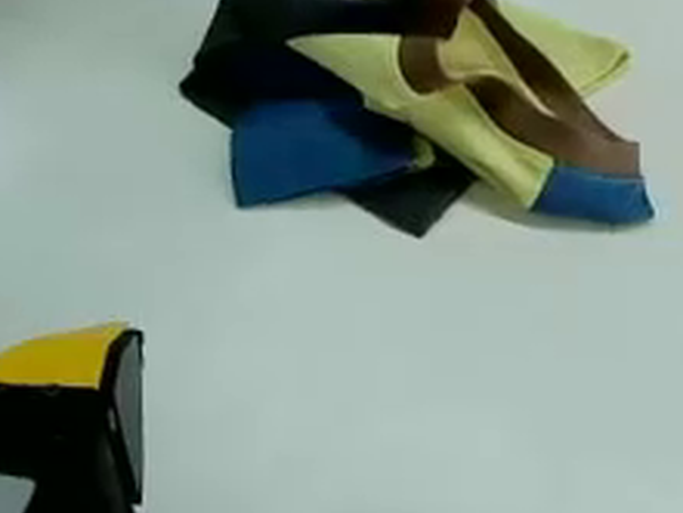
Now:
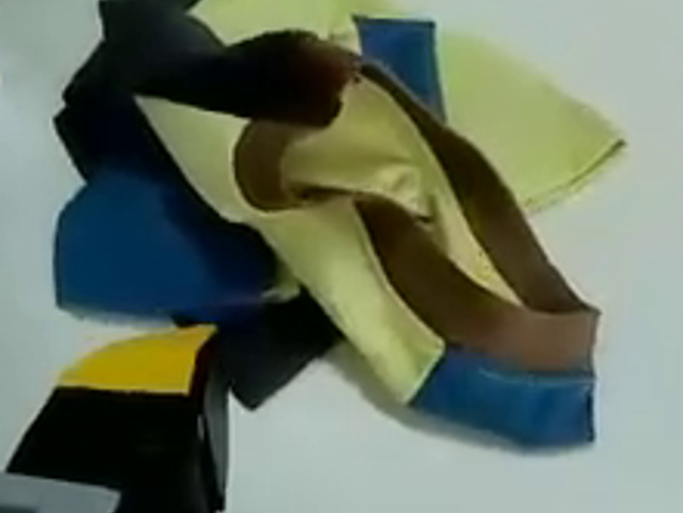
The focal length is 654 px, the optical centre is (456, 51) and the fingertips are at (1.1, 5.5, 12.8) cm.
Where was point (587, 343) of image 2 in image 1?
[635, 161]
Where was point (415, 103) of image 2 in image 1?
[506, 23]
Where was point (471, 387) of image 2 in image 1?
[573, 185]
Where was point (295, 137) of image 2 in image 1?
[436, 44]
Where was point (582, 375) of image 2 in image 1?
[637, 177]
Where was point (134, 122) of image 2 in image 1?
[287, 60]
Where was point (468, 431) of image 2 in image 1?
[571, 222]
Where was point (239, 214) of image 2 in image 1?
[399, 102]
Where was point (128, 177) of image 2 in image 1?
[284, 103]
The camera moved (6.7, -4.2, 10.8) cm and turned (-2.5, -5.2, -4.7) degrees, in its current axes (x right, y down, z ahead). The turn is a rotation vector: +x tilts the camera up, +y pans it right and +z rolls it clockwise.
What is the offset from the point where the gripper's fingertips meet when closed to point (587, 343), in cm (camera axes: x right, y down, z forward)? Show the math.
Same point in image 1: (635, 161)
Lens distortion: too large to triangulate
Depth by eye: about 18.3 cm
Right of the camera: about 4.0 cm
Down from the camera: about 8.9 cm
Offset = (right, down, depth) - fingertips = (4.0, 8.9, 18.3) - (1.1, 5.5, 12.8) = (2.9, 3.4, 5.5) cm
If I closed now, would that point be between the fingertips? no
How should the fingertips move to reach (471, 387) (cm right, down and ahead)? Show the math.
Same point in image 1: (573, 185)
Lens distortion: too large to triangulate
Depth by eye: about 16.6 cm
Right of the camera: about 0.4 cm
Down from the camera: about 9.4 cm
Offset = (right, down, depth) - fingertips = (0.4, 9.4, 16.6) - (1.1, 5.5, 12.8) = (-0.7, 3.9, 3.8) cm
If I closed now, would that point be between the fingertips? no
